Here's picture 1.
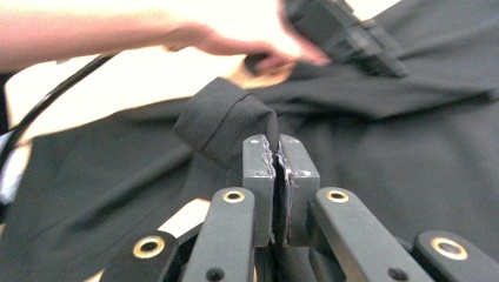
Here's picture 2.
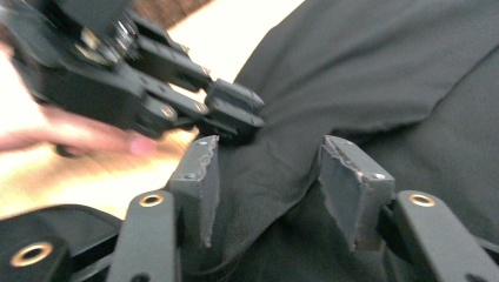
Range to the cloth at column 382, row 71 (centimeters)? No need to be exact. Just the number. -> 22
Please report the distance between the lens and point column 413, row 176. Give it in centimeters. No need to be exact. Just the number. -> 17
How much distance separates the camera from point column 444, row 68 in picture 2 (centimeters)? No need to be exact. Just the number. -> 21
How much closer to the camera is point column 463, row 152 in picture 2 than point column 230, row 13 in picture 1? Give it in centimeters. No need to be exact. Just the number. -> 6
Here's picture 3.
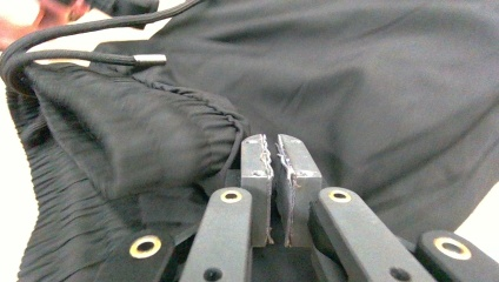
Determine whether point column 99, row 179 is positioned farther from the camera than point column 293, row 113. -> No.
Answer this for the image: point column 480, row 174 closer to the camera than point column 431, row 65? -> Yes.
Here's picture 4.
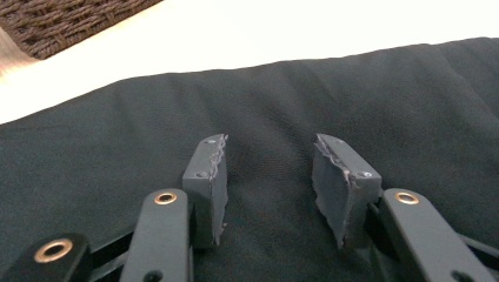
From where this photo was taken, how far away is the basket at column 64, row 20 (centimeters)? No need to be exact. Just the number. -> 25
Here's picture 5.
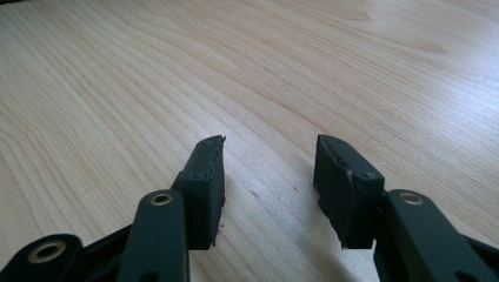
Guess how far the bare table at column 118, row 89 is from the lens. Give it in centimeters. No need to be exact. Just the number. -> 15
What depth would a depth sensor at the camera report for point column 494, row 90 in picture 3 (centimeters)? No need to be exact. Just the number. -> 14
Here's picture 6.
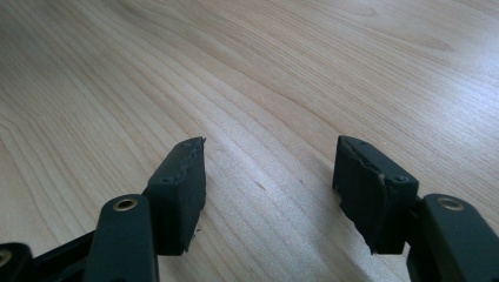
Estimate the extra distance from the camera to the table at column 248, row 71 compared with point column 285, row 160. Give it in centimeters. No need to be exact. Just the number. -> 3
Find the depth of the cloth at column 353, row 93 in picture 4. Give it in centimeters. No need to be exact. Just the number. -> 17
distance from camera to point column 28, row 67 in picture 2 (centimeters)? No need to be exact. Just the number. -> 11
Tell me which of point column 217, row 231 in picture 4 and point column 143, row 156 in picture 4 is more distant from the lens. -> point column 143, row 156 in picture 4
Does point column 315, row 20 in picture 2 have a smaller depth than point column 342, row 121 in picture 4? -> No.
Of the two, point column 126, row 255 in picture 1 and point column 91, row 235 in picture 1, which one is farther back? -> point column 91, row 235 in picture 1
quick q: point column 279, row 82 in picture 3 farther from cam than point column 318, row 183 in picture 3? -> Yes.
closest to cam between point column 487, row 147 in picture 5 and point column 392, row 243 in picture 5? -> point column 392, row 243 in picture 5
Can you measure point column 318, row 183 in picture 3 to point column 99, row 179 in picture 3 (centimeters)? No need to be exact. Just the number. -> 12
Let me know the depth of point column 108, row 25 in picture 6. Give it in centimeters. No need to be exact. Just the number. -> 17
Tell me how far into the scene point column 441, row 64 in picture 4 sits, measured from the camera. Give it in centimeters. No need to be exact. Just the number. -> 18
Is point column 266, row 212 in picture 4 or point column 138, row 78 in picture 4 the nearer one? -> point column 266, row 212 in picture 4
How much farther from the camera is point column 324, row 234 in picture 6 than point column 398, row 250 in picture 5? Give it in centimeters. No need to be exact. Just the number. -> 4
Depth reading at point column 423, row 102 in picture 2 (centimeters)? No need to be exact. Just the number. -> 19
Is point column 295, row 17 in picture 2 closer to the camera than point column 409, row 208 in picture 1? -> No.
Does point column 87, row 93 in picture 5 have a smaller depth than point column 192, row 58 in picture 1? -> Yes.
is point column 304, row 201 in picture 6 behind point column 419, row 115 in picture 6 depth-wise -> No.
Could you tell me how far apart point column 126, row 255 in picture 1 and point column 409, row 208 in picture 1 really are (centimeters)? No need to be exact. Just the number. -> 19
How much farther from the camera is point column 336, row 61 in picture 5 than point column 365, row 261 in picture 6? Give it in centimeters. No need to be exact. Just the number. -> 6
